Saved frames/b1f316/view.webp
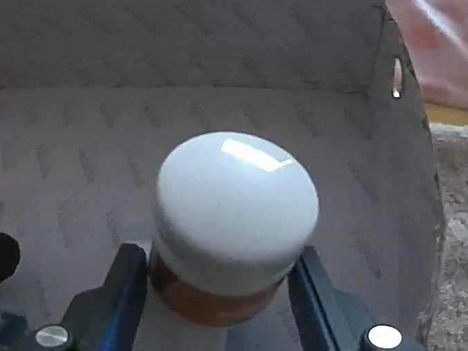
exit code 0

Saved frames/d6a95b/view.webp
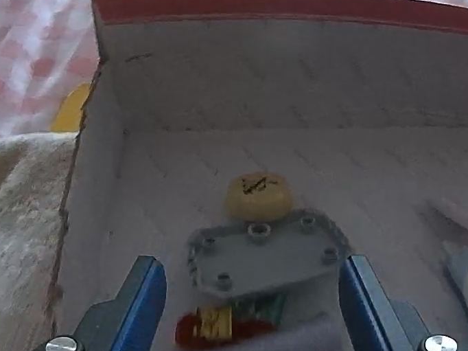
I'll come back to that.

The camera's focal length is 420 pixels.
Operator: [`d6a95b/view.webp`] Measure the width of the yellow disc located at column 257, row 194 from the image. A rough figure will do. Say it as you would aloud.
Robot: Three centimetres.
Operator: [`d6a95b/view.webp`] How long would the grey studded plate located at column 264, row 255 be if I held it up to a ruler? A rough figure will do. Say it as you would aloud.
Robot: Seven centimetres.
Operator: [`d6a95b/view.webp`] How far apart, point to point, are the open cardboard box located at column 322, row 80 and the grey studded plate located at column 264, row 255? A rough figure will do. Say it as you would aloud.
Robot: Ten centimetres.
